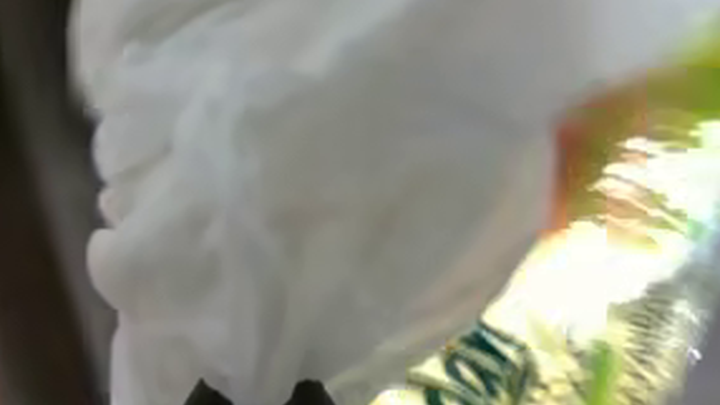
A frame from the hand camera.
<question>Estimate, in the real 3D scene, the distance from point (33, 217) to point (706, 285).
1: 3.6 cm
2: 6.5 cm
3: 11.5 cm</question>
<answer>3: 11.5 cm</answer>
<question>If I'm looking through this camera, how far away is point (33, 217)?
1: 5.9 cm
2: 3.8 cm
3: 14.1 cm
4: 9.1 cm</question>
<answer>3: 14.1 cm</answer>
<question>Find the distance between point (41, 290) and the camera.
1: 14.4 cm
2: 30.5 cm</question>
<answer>1: 14.4 cm</answer>
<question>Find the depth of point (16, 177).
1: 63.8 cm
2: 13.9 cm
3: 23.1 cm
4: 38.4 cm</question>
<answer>2: 13.9 cm</answer>
